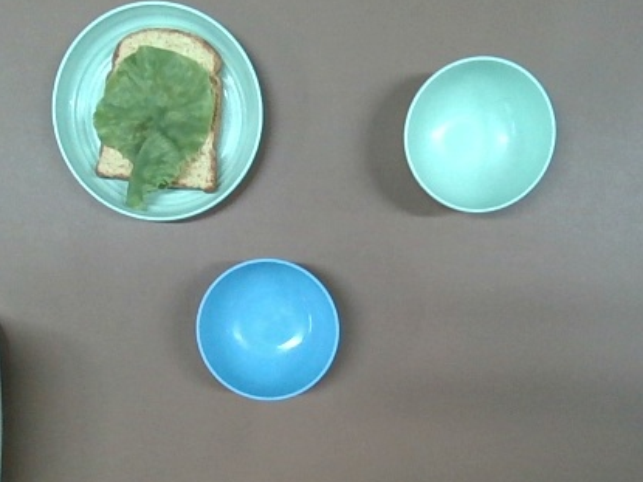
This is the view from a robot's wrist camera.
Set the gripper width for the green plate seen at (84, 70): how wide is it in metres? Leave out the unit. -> 0.199
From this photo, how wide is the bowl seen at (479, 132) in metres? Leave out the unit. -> 0.134
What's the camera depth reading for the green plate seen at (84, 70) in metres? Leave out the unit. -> 0.572
